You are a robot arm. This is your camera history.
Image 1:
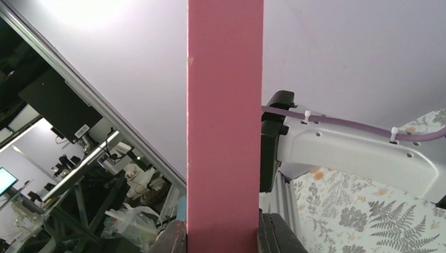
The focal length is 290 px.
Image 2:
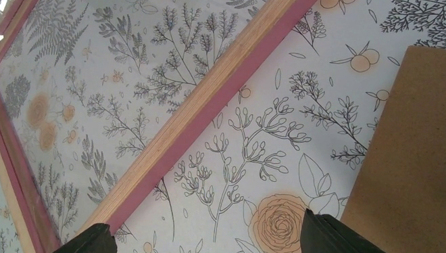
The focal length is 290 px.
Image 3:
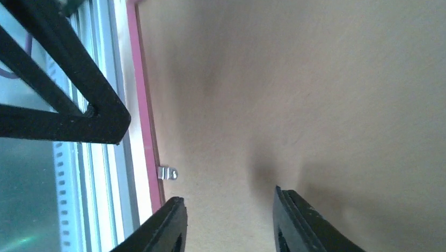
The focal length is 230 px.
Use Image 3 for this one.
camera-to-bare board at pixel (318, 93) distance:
10.7 cm
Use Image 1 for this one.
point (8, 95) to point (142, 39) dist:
416.2 cm
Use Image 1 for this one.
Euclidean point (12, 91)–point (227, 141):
480.7 cm
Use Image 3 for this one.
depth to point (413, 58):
8.7 cm
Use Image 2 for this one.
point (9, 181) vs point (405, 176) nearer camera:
Point (405, 176)
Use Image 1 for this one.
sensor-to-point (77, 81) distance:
83.3 cm
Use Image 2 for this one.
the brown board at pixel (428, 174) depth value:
14.5 cm
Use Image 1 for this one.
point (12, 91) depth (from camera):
386.2 cm
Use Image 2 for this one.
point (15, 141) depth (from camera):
31.8 cm
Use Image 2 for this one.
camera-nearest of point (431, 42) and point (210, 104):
Point (431, 42)
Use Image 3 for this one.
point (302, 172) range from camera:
11.1 cm
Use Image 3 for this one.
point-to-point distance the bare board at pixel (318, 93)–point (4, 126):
11.9 cm
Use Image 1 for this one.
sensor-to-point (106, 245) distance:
284.4 cm
